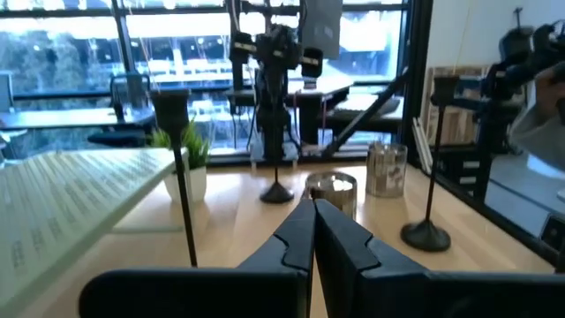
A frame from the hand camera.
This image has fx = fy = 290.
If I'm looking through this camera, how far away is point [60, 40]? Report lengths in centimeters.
318.8
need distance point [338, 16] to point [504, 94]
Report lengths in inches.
38.1
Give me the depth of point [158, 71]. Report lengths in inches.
131.6
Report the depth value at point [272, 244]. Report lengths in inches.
2.7
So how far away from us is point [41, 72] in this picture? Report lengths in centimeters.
329.4
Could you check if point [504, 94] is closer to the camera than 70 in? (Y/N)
Y
